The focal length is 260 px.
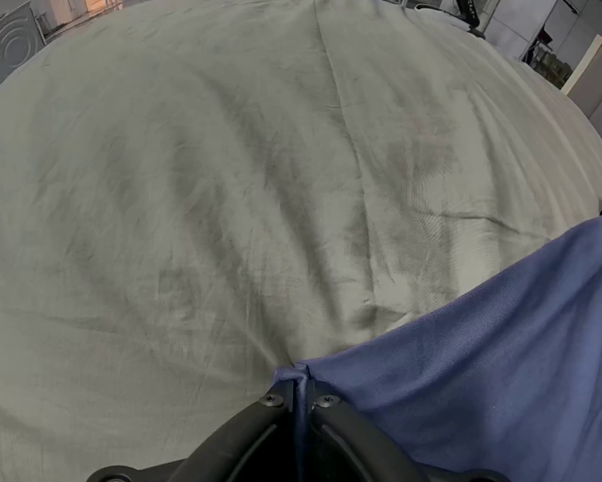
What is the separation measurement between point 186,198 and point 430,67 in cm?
29.3

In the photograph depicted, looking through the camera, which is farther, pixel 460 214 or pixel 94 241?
pixel 460 214

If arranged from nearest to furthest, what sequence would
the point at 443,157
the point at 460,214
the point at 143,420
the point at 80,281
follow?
the point at 143,420
the point at 80,281
the point at 460,214
the point at 443,157

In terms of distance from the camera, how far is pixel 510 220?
0.438 feet

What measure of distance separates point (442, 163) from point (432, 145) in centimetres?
1.6

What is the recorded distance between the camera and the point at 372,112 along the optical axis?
0.159m

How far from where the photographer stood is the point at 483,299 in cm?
10.2

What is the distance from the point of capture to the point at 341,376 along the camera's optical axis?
3.43 inches

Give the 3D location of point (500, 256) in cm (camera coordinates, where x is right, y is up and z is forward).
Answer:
(11.4, -0.5, 11.9)

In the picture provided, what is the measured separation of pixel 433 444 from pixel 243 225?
0.420 feet

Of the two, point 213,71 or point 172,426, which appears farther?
point 213,71

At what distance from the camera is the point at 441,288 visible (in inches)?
4.13

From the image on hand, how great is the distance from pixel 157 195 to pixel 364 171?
0.104m

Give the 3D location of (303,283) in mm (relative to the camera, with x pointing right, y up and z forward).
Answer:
(1, -16, 98)

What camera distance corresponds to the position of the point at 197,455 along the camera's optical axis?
0.049 m

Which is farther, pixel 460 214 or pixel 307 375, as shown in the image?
pixel 460 214

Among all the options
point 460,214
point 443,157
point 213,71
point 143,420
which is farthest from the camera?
point 213,71

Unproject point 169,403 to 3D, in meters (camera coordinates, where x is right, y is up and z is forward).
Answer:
(-0.048, -0.057, 0.072)

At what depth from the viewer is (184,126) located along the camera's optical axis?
135 mm

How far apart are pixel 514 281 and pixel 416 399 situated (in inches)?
3.20

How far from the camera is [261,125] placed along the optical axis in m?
0.139

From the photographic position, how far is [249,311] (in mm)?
91

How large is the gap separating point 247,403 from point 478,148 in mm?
222
